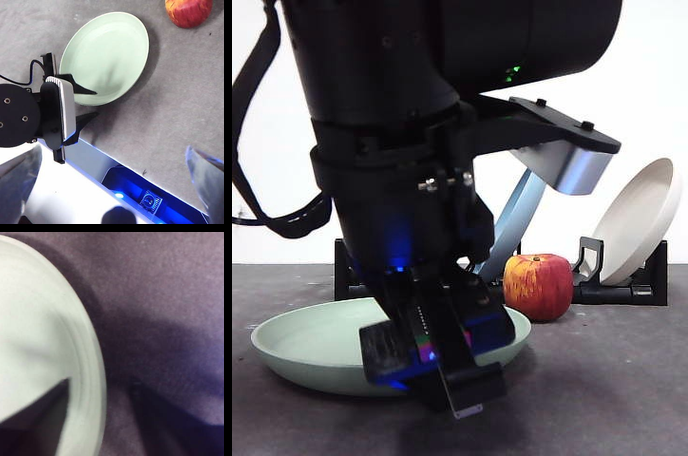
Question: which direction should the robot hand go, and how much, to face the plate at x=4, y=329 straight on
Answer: 74 millimeters left and 19 millimeters up, then it's aligned.

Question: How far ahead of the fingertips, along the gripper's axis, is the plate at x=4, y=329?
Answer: About 49 millimeters, forward only.

